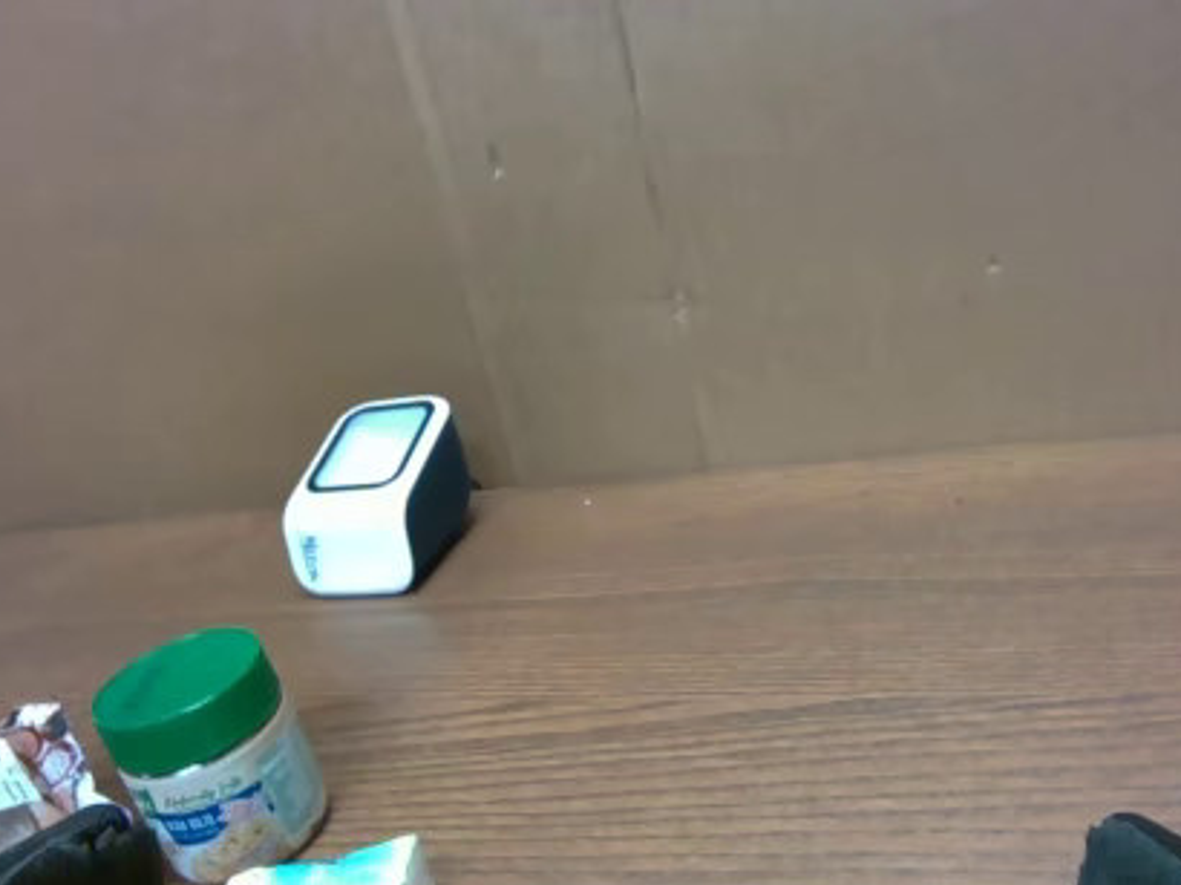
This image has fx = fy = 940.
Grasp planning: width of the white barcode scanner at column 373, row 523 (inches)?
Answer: 4.6 in.
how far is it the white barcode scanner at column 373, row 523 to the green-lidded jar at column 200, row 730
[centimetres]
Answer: 22.9 cm.
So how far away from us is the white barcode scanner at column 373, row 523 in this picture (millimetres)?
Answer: 561 mm.
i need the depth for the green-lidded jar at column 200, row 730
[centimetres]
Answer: 34.4 cm.
